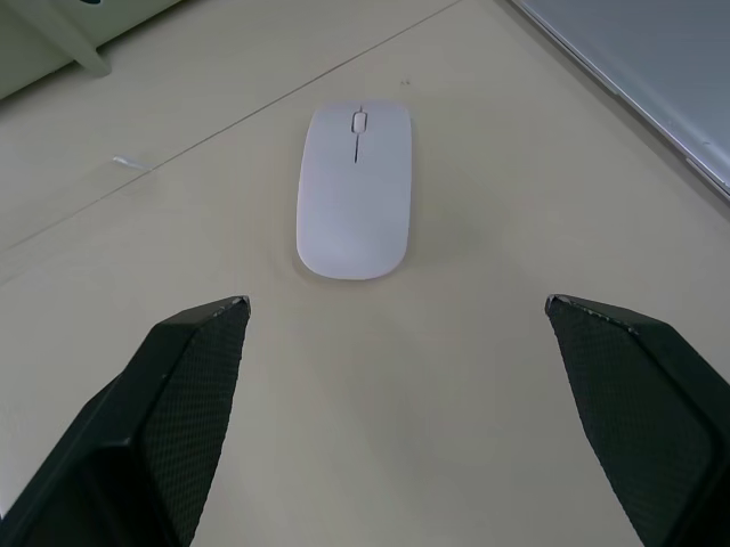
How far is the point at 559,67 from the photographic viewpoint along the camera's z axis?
0.911ft

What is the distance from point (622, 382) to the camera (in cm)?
7.3

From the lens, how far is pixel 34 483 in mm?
55

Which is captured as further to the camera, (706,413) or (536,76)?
(536,76)

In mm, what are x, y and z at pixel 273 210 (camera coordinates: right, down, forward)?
(-55, -36, 267)

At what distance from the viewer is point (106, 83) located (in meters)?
0.33

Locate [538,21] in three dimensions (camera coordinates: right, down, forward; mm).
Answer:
(117, -168, 297)

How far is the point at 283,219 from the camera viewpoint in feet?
0.86

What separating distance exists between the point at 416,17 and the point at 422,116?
96 millimetres

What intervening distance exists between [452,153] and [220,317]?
0.21 meters

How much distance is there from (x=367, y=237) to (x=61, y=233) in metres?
0.20

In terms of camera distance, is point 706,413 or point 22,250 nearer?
point 706,413

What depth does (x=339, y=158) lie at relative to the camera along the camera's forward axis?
258mm

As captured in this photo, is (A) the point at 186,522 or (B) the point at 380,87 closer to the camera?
(A) the point at 186,522

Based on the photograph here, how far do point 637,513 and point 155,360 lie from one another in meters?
0.08

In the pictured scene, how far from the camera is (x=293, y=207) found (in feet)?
0.87

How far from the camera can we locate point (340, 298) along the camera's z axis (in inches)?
9.17

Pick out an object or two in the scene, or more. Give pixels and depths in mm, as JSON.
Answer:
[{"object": "mouse", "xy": [355, 188], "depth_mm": 249}]
